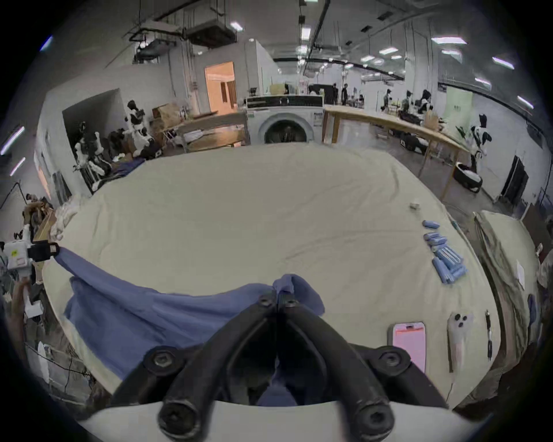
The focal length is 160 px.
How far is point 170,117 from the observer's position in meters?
1.142

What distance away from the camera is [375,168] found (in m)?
0.586

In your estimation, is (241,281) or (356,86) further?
(356,86)

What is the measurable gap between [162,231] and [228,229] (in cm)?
20.2

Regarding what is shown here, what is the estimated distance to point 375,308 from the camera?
0.726 ft

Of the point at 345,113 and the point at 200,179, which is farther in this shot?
the point at 345,113

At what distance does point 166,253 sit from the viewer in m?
0.328

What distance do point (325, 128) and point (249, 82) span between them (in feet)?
17.470

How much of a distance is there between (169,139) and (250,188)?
14.942ft

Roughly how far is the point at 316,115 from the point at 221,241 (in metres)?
1.182

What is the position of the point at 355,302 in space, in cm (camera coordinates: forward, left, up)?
(23.5, -13.4, -13.8)

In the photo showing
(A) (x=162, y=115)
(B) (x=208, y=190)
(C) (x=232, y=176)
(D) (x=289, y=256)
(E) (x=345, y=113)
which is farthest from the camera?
(A) (x=162, y=115)

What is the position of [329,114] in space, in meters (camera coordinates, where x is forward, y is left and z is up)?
(1.090, -0.424, 0.855)

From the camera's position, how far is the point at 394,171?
1.893 feet

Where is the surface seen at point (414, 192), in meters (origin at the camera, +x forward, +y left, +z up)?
(0.464, -0.515, 0.107)

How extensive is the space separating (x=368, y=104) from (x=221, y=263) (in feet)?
27.129

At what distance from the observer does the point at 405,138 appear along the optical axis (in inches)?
103.51

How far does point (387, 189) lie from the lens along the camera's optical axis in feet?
1.545

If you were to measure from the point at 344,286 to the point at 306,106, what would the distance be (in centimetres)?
123.2

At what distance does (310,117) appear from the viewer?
42.08 inches

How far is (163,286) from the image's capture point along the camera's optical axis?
26.6 centimetres

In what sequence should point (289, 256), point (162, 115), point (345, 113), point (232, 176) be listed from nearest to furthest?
point (289, 256)
point (232, 176)
point (345, 113)
point (162, 115)

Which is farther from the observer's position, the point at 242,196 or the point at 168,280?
the point at 242,196
